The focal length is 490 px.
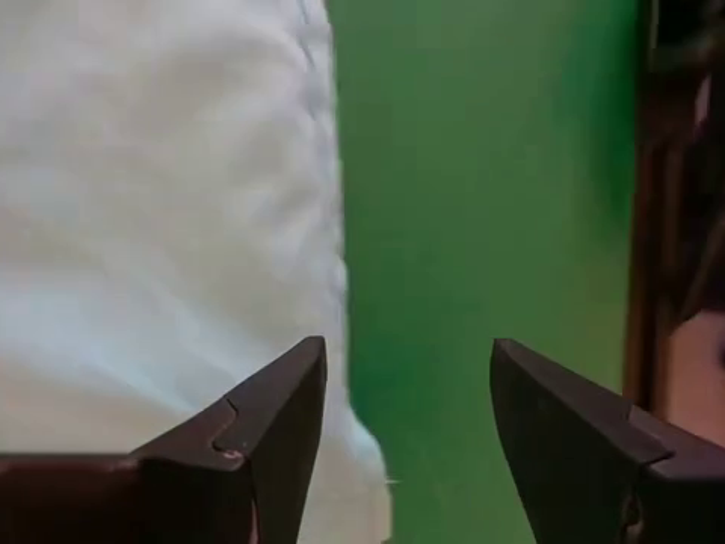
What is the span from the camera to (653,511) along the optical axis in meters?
0.055

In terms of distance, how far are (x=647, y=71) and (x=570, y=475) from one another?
16.3 cm

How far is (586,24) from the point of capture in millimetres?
176

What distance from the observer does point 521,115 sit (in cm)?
17.0

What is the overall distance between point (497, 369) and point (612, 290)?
0.097 m

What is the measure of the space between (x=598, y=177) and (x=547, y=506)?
13.1cm

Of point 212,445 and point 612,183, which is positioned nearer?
point 212,445

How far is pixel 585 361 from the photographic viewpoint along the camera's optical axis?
0.562 ft

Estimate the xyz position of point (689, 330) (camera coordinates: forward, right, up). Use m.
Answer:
(0.182, 0.121, -0.022)

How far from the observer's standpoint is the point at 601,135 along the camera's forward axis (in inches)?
6.94

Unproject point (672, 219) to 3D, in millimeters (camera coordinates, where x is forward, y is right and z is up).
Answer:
(178, 112, 19)

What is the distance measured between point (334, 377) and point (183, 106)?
94mm

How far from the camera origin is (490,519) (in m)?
0.162

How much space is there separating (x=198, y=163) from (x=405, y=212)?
0.218 ft

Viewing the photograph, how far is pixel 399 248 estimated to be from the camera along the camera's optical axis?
16.0cm

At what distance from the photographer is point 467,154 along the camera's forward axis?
165 mm

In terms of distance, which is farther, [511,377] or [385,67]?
[385,67]

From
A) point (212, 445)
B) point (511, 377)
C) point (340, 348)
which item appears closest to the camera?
point (212, 445)

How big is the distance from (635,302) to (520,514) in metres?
0.084

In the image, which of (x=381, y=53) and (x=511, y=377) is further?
(x=381, y=53)

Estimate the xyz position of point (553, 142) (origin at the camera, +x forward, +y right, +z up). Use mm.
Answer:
(172, 66, 45)

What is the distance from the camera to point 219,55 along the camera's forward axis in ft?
0.484

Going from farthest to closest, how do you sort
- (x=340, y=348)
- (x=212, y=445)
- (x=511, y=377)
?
1. (x=340, y=348)
2. (x=511, y=377)
3. (x=212, y=445)
